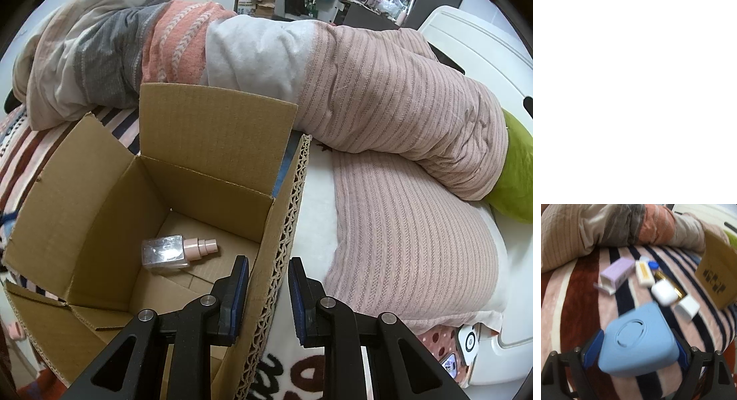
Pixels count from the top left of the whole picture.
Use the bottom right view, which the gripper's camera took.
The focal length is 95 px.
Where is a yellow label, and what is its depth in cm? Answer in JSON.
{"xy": [644, 274], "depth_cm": 20.5}
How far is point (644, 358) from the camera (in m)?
0.07
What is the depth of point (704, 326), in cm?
16.4
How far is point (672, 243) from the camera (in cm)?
34.4
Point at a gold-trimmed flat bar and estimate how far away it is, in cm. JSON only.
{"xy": [675, 286], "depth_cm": 19.8}
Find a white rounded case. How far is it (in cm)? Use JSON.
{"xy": [664, 293], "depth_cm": 18.0}
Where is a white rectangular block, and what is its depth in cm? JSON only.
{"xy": [687, 307], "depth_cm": 15.9}
